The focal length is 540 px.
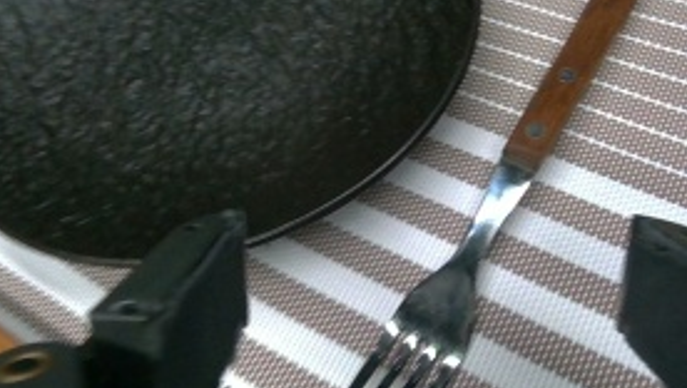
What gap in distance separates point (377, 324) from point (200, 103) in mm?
108

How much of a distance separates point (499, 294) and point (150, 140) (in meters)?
0.135

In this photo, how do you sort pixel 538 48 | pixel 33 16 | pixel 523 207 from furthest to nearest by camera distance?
pixel 33 16, pixel 538 48, pixel 523 207

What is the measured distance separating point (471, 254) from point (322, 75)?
0.088 metres

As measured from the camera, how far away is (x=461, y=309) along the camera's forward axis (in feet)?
0.522

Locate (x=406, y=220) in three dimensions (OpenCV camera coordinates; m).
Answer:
(0.022, 0.009, 0.181)

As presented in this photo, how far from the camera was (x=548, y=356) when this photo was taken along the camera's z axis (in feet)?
0.498

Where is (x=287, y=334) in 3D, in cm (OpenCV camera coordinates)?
(-1.7, 4.4, 16.9)

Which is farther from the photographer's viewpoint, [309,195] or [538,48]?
[538,48]

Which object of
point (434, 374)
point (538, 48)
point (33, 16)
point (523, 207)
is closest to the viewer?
point (434, 374)

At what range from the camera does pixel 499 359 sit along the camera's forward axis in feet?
0.506

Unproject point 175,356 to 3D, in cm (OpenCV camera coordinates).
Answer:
(-2.1, 2.1, 6.9)

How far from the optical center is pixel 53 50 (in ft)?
0.761

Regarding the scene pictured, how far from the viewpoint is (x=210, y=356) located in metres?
0.081

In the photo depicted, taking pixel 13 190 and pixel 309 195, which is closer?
pixel 309 195

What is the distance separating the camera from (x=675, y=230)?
0.086m

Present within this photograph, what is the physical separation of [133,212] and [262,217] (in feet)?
0.153

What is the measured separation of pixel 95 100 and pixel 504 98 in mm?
157

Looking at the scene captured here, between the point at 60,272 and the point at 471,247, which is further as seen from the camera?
the point at 60,272

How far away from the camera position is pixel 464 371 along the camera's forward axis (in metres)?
0.154

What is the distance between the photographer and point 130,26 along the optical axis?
0.776 feet

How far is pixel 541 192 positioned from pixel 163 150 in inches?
5.26

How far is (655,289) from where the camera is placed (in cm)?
8.5
